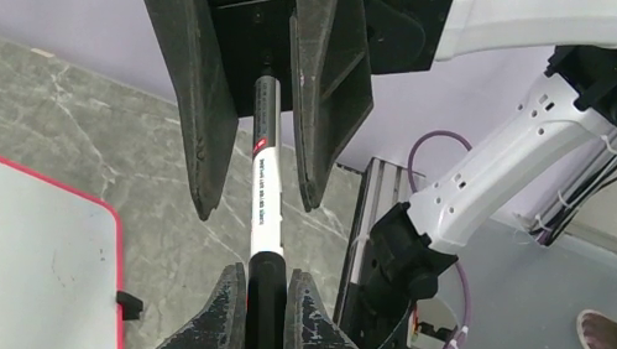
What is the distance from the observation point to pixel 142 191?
684 mm

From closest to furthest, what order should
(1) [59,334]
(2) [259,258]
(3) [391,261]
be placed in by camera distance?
(2) [259,258] → (1) [59,334] → (3) [391,261]

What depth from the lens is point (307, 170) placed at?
0.573 ft

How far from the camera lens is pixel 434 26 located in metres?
0.33

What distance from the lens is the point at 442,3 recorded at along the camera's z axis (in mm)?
325

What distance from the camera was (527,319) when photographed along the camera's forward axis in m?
0.72

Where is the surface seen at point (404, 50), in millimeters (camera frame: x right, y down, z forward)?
(57, -74, 326)

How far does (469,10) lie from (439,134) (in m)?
0.50

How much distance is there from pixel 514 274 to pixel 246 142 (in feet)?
1.47

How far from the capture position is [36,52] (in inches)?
32.97

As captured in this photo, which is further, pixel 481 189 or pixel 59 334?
pixel 481 189

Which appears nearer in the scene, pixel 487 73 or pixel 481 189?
pixel 481 189

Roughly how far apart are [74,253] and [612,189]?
0.90 meters

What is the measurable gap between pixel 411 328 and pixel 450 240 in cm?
15.7

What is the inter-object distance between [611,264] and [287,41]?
850 mm

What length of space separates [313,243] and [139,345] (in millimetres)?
269

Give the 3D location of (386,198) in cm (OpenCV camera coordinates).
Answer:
(11.9, 3.8, 82.1)

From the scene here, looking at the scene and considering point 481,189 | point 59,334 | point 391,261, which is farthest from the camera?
point 391,261

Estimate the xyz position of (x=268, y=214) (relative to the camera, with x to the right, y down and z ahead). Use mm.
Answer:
(-12, 12, 162)

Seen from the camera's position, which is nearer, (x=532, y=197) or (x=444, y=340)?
(x=444, y=340)

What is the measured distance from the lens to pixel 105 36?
0.84 metres

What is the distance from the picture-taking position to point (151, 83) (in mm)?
877

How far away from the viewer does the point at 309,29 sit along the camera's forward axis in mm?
184
